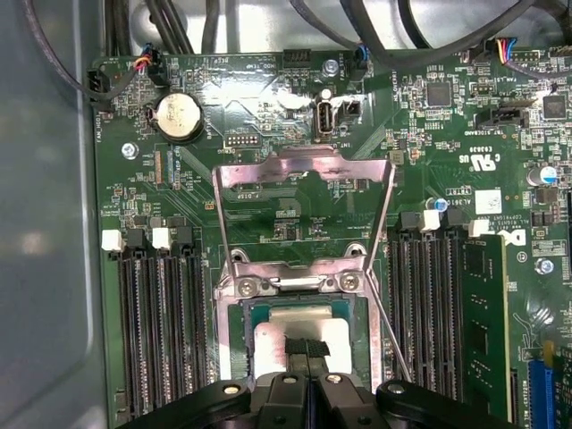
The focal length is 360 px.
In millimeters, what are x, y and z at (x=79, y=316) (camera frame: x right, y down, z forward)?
(-87, 41, 149)

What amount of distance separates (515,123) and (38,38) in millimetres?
205

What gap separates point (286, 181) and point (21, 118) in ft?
0.339

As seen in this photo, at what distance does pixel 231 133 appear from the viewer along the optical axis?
166mm

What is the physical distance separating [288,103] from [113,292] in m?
0.119

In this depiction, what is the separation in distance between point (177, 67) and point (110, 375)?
0.147 m

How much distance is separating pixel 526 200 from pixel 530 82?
0.058m

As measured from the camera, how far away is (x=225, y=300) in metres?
0.164

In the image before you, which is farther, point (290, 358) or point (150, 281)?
point (150, 281)

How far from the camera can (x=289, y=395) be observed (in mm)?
98

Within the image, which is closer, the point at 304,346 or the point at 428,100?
the point at 304,346

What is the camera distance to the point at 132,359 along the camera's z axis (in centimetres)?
16.1

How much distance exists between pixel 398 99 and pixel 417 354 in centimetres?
12.2

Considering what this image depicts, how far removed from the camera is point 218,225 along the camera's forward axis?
165 mm

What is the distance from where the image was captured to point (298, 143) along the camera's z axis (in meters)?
0.167

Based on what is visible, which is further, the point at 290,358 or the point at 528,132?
the point at 528,132

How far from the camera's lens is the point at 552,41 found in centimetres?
18.6

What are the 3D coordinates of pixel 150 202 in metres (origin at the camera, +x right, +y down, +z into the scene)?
(-0.062, -0.008, 0.164)

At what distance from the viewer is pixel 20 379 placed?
0.113m

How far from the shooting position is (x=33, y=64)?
0.126 metres

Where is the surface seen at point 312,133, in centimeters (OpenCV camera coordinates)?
(1.3, -4.1, 16.8)
